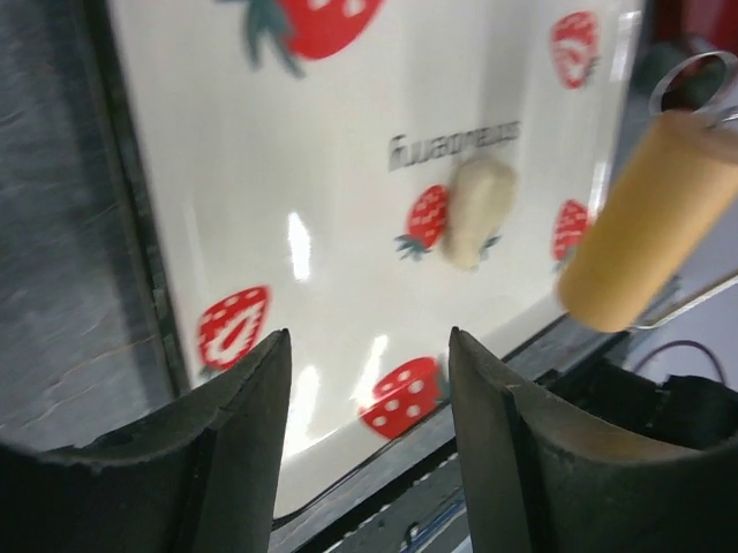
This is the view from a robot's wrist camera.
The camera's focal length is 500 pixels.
Q1. Range to the spot at (x=396, y=182)?
A: 24 centimetres
B: 12 centimetres
A1. A

Q2. Range to the spot at (x=7, y=372)?
A: 24 centimetres
B: 15 centimetres
A2. B

Q3. Range to the spot at (x=525, y=271)?
A: 212 centimetres
B: 66 centimetres
C: 118 centimetres
D: 37 centimetres
A3. D

